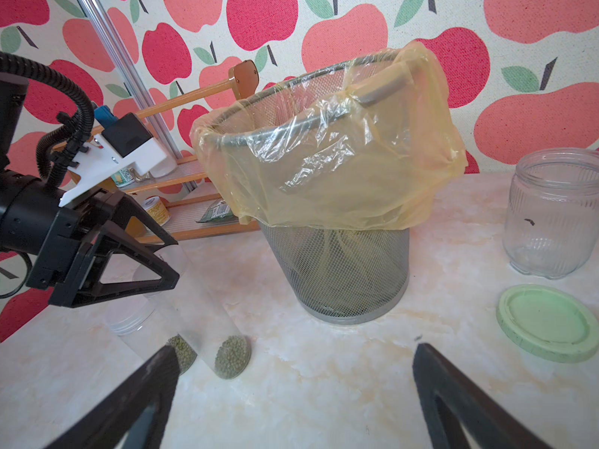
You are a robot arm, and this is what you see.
What translation, sideways and vertical only, points the jaws at the jar at pixel 564,184?
Right: 0.27 m, up: 0.00 m
Left/right offset of the pale green round lid with respect to the end effector?
Right: 0.27 m
What's the distance from my viewpoint to the jar at pixel 564,184?
0.25 m
what's the forward distance to the pale green round lid from the fingertips along the gripper's pointing direction
0.13 m
